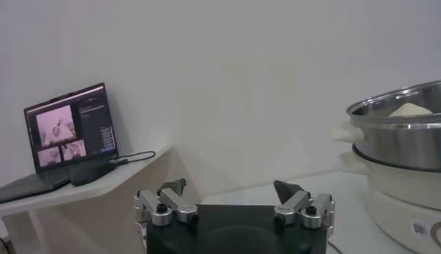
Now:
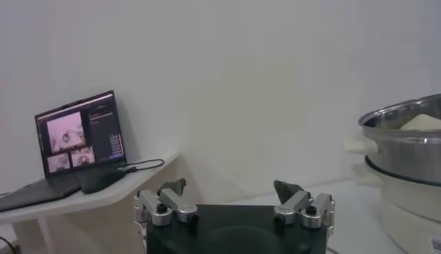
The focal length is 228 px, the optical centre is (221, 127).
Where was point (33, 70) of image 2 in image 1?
[20, 62]
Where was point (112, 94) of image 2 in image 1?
[103, 86]
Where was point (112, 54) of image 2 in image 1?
[102, 46]
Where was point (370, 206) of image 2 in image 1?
[358, 194]
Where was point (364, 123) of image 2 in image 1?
[351, 112]
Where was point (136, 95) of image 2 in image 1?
[127, 87]
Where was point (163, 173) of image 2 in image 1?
[155, 165]
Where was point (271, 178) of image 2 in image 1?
[263, 169]
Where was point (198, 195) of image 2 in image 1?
[191, 187]
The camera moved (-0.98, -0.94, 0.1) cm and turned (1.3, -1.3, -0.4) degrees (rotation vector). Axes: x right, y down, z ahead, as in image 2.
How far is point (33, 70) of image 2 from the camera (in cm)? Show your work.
Match in image 1: (20, 62)
Lens distortion: small
Without the rotation = (20, 62) rotated by (-1.3, 1.3, 0.4) degrees = (31, 67)
Parallax in y = 67 − 70 = -3 px, too small to triangulate
Estimated depth ≈ 87.5 cm
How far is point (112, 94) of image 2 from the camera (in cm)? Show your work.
Match in image 1: (103, 86)
Lens distortion: small
Without the rotation = (103, 86) rotated by (-1.3, 1.3, 0.4) degrees = (110, 91)
Parallax in y = 91 − 94 = -3 px, too small to triangulate
Estimated depth ≈ 77.8 cm
